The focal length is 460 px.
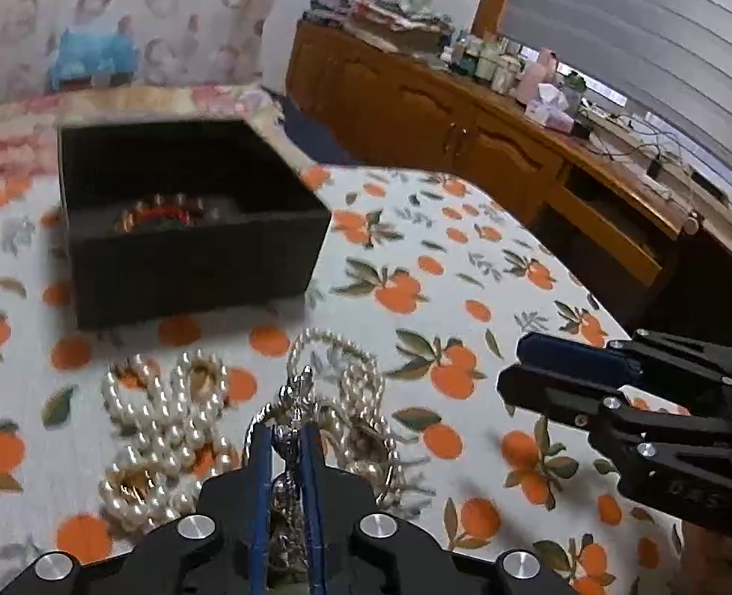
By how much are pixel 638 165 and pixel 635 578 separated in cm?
157.6

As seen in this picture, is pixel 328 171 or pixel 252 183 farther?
pixel 328 171

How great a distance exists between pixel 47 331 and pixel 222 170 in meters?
0.171

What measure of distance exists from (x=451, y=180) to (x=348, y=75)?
1615 millimetres

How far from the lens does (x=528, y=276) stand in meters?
0.382

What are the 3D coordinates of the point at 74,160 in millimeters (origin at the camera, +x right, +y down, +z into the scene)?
(-178, -90, 237)

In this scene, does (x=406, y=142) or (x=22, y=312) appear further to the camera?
(x=406, y=142)

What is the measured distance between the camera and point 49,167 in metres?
0.786

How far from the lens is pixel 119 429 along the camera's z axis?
16.2cm

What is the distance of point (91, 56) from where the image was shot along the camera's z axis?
1.483m

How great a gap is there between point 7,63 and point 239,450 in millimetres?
2073

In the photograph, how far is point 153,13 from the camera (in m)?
1.578

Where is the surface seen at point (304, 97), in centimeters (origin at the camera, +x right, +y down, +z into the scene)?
(-27.8, -100.3, 214.3)

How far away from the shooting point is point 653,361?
18.8cm

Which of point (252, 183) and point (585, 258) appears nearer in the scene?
point (252, 183)

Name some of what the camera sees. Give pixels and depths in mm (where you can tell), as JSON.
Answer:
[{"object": "black box", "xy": [198, 270], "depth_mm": 206}, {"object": "wooden cabinet", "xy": [474, 134], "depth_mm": 1447}, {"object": "silver chain", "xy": [287, 474]}]

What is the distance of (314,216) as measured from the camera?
22.3cm

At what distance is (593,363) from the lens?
0.195 metres
